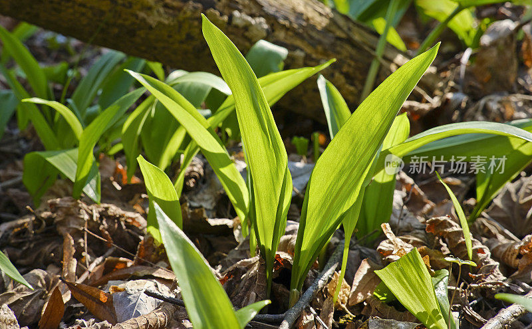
Q1. Judging from the image, how far is the plant stem near (342, 268) from pixel (523, 256)? Report lengths in centimeters. No need to be exact. Leave out the unit.
A1. 16

Q2. distance from pixel (34, 246) to pixel (372, 106)? Report lengths in centimeters. No need to be exact. Leave out the unit.
A2. 34

Q3. How far away does the plant stem near (342, 268) sit from the point where this was shot? Report lengths in centimeters. No need to be exact. Leave out the unit.
A3. 37

Q4. How far away does pixel (372, 106) sit from the point where this was shot? Report lengths in centimeters. No need to be exact. Leave out the unit.
A4. 32

Q5. Could you estimate how far pixel (523, 256) is from the camera? Report lengths in centimeters. No need to be exact. Leave out the unit.
A5. 43

Q6. From where this photo was taken, how far away is pixel (34, 246)? Report lengths in centimeters. No need to be exact. Leave out the unit.
A6. 50

Q7. How much distance separates the camera from pixel (92, 173)? Report lengths in centimeters. No need to be exact. Leave out the unit.
A7. 49

